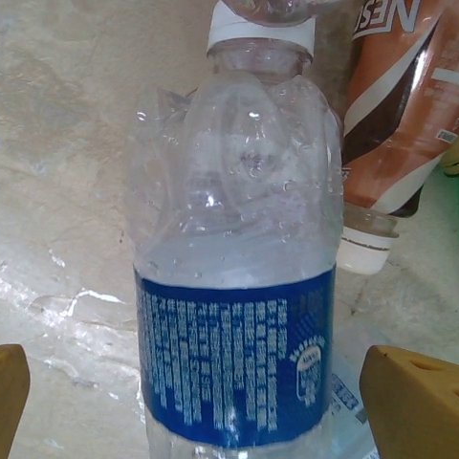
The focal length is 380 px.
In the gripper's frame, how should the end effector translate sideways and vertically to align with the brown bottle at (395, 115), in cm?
right 7.1 centimeters; up 4.8 centimeters
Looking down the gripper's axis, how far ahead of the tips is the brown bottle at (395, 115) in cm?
7.0 centimeters
